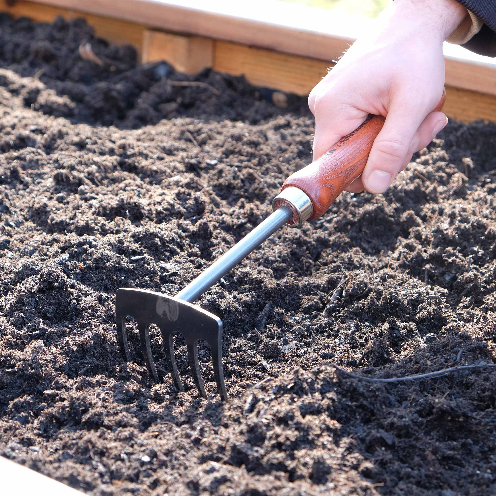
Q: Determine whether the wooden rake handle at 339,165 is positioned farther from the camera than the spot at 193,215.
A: No.
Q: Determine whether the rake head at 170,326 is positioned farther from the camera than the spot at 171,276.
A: No.
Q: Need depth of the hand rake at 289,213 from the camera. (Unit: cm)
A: Around 60.2 cm.
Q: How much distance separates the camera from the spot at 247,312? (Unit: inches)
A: Its depth is about 25.0 in.
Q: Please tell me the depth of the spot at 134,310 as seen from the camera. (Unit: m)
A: Depth: 0.574 m.
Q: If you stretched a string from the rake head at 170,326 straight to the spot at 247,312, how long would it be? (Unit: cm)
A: My estimate is 9.4 cm.
